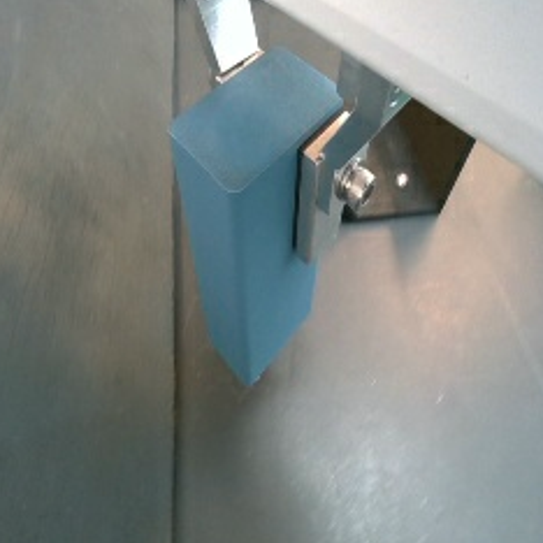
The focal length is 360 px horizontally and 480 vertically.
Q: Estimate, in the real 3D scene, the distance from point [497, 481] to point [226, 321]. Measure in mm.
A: 186 millimetres
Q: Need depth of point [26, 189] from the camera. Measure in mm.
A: 193 millimetres
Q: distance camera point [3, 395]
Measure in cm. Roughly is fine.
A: 15 centimetres
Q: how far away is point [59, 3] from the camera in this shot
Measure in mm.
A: 269 millimetres
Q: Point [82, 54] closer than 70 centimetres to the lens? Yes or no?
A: Yes
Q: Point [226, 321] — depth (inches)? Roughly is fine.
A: 6 inches
